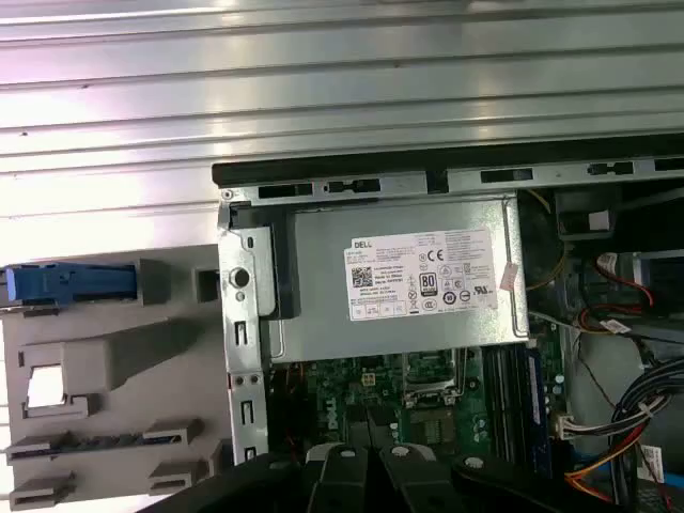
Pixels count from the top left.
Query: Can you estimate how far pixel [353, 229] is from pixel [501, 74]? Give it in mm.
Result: 273
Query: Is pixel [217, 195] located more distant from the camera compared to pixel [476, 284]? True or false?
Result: true
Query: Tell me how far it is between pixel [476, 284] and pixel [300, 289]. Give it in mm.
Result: 91
